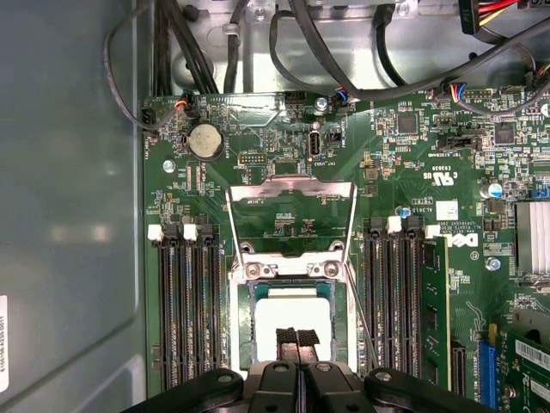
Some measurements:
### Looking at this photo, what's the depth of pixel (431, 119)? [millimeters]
205 mm

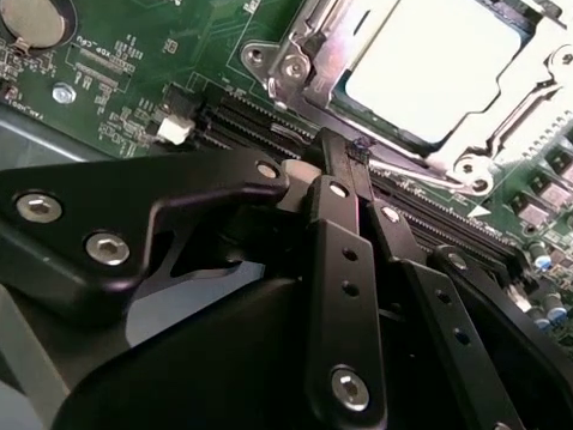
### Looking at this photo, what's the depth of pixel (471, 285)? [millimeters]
109 mm

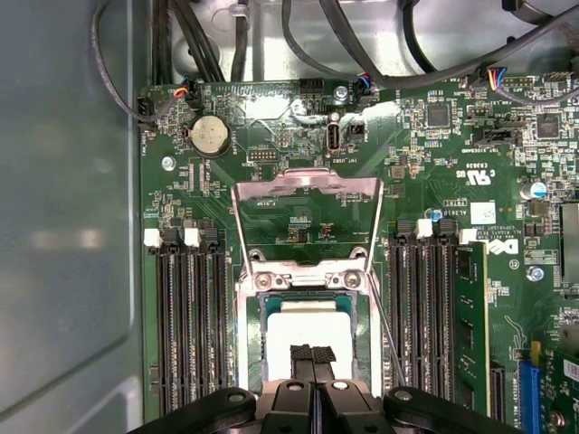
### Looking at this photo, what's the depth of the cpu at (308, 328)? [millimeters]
182 mm

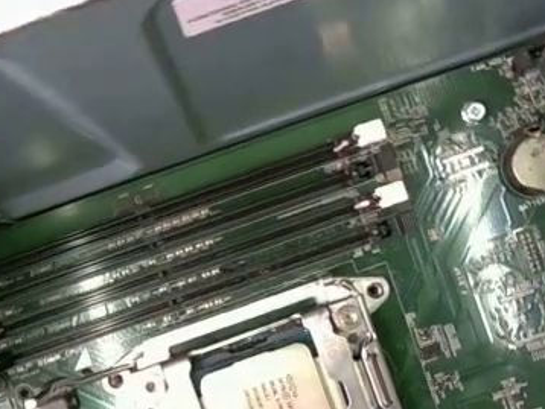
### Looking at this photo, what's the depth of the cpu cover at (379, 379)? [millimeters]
197 mm

